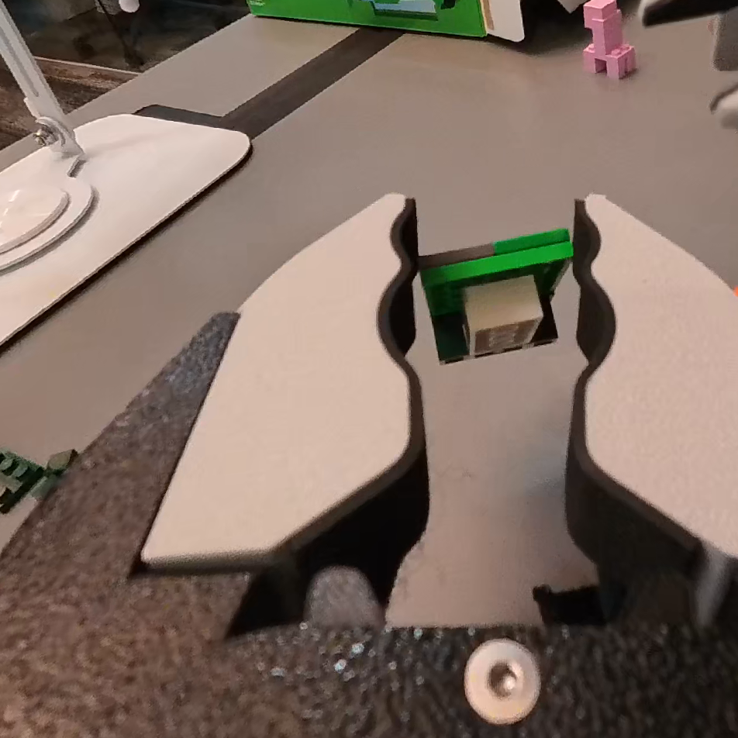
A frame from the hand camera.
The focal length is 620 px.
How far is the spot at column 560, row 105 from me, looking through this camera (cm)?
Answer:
30.0 cm
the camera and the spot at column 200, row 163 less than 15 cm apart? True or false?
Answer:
false
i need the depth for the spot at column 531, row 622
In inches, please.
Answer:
6.4 in
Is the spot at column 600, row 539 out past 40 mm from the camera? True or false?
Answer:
true
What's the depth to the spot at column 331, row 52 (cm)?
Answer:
43.7 cm
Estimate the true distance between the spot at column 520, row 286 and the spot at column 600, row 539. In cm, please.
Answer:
6.8 cm
